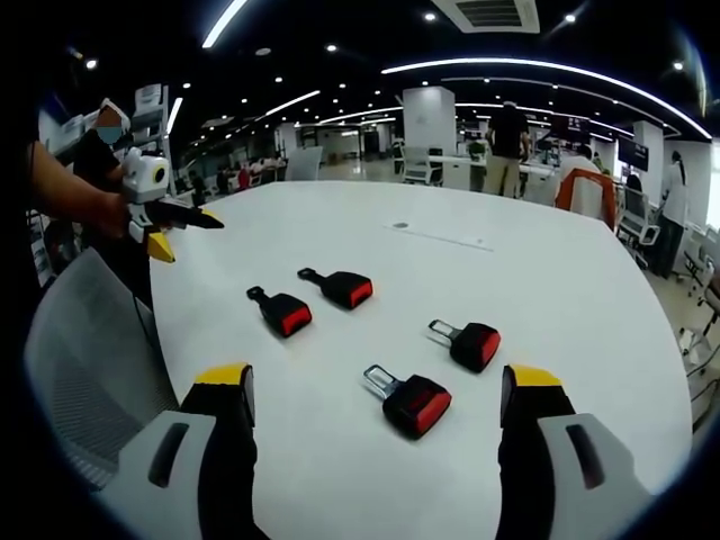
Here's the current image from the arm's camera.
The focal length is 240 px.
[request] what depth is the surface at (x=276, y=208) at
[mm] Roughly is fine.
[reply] roughly 968 millimeters
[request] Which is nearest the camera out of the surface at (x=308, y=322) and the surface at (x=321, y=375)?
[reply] the surface at (x=321, y=375)
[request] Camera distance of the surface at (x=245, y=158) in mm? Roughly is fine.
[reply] roughly 5543 millimeters
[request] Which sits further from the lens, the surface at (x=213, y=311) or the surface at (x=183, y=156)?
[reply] the surface at (x=183, y=156)
